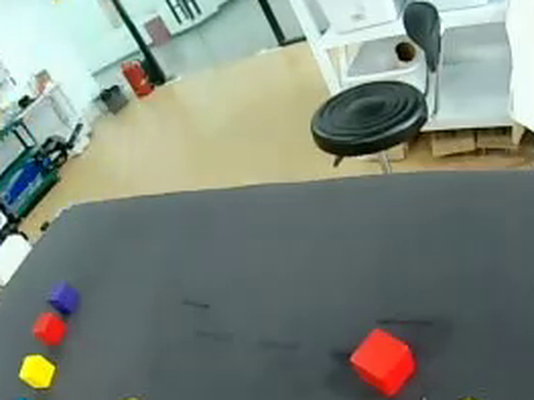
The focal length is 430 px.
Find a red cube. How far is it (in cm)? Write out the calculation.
Pixel: (386, 362)
Endpoints: (364, 381), (403, 342)
Size in pixels = √((403 - 364)² + (381 - 342)²) = 55 px
Actual size ≈ 3.7 cm
Distance from the camera = focal length · actual size / size in pixels = 430 · 3.7 / 55 = 28.9 cm
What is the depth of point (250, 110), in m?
2.734
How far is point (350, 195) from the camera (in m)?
0.454
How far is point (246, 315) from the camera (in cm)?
39.4
